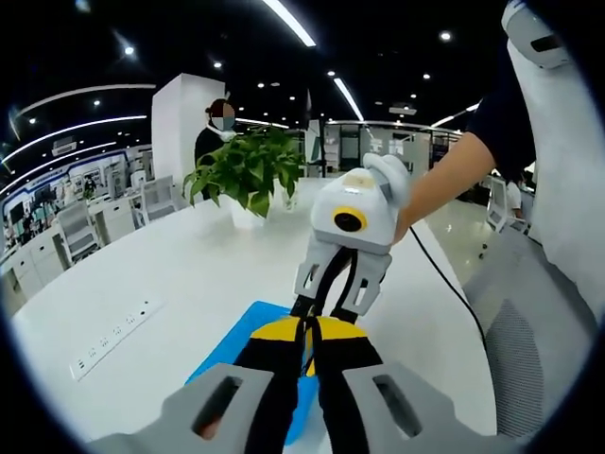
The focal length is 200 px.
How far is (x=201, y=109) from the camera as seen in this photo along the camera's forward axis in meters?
2.59

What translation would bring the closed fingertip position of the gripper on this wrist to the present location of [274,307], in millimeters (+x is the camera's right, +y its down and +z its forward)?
(-47, 49, 137)

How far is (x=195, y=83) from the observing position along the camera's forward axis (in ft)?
7.43

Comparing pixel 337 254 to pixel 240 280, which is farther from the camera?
pixel 240 280

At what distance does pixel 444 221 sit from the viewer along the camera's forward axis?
292.4 cm

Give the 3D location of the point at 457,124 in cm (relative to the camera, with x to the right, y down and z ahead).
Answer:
(445.2, -306.0, 405.6)

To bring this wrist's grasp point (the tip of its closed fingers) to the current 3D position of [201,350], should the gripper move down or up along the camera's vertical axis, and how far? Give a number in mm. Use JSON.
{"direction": "down", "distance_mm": 118}

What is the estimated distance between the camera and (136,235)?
2.069 feet

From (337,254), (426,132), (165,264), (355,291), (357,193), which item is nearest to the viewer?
(357,193)

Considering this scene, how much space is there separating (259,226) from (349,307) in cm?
54.9

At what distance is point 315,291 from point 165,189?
8.711 feet

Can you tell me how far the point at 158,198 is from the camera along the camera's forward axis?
1.98 metres

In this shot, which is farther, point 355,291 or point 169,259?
point 169,259

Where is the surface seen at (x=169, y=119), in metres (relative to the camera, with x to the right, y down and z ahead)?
(-2.221, -1.753, 2.319)

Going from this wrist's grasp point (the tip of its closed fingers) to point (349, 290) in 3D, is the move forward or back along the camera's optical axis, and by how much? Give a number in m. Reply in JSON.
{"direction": "forward", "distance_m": 0.051}

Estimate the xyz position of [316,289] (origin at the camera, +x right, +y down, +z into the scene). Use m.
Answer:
(0.009, 0.056, 0.173)

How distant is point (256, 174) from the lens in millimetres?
477

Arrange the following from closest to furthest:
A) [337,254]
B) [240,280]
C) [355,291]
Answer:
[355,291] → [337,254] → [240,280]

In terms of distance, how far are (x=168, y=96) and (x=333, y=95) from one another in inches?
145.92

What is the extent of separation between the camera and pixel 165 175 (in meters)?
2.71

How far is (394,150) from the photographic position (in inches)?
199.90

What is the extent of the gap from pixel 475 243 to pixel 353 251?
3058 millimetres

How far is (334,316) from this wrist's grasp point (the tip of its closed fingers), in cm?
4.9

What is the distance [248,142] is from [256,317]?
515 mm

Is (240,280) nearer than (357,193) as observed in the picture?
No

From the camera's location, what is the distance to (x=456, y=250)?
79.57 inches

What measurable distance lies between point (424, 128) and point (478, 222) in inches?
129.88
